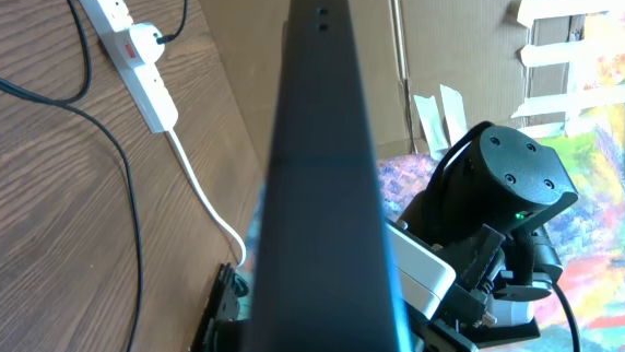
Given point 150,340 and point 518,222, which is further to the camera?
point 150,340

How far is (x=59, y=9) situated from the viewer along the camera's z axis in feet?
1.358

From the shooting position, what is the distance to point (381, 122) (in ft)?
3.055

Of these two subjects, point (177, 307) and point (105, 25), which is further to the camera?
point (177, 307)

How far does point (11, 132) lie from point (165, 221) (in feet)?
0.791

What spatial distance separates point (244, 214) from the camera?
838mm

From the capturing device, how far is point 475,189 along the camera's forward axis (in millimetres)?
201

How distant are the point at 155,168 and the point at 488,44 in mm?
769

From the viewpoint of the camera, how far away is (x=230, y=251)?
735mm

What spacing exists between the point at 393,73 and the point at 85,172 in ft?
2.259

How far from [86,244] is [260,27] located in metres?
0.615

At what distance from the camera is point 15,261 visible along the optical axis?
12.49 inches

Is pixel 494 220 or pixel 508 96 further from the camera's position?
pixel 508 96

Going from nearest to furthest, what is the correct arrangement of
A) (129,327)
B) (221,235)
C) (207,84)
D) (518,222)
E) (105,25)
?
(518,222)
(129,327)
(105,25)
(221,235)
(207,84)

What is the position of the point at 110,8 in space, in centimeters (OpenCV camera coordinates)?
(-26.2, -21.8, 46.4)

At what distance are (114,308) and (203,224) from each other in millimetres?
246

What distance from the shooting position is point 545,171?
0.668ft

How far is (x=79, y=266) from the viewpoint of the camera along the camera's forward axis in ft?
1.243

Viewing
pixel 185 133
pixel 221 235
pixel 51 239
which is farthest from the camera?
pixel 221 235

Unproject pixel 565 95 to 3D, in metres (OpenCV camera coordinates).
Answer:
(0.648, -0.206, 0.877)

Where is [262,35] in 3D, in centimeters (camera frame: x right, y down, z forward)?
(-11.6, -33.0, 83.3)

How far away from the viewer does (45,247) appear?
13.63 inches

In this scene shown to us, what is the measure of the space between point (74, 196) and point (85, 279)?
0.090 metres
